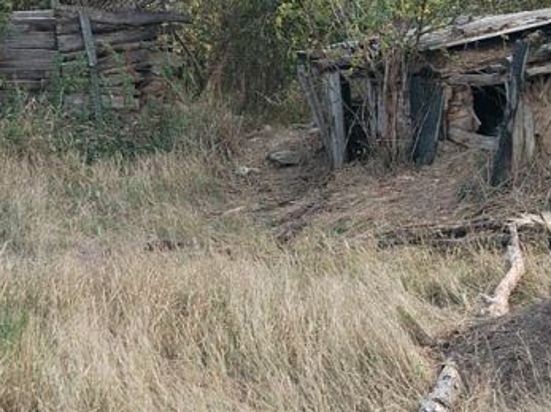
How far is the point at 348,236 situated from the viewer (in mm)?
9222

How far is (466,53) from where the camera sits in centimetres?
1080

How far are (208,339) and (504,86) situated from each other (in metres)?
6.00

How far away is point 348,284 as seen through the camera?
22.5 feet

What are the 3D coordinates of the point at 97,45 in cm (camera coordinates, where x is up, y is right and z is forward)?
(235, -259, 1447)

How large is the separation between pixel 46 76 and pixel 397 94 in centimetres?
552

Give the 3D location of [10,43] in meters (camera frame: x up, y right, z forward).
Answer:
(2.31, -3.76, 14.07)

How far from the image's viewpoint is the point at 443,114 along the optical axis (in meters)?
11.2

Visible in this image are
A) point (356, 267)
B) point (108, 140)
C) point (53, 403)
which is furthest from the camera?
point (108, 140)

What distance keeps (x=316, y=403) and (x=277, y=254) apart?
341 cm

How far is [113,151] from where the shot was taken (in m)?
13.6

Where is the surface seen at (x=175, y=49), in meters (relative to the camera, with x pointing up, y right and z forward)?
(2.59, -1.65, 16.45)

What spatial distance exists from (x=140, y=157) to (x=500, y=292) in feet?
24.4

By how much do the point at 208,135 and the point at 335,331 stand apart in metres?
8.64

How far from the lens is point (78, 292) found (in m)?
6.69

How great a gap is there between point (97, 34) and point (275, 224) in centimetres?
556

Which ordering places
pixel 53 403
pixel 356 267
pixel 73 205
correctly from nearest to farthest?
1. pixel 53 403
2. pixel 356 267
3. pixel 73 205

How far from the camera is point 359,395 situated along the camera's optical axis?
5.16 meters

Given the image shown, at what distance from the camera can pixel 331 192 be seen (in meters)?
11.2

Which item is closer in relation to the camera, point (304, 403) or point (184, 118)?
point (304, 403)

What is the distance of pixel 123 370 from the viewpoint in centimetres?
519

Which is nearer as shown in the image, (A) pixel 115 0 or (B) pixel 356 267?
(B) pixel 356 267

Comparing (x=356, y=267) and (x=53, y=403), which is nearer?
(x=53, y=403)
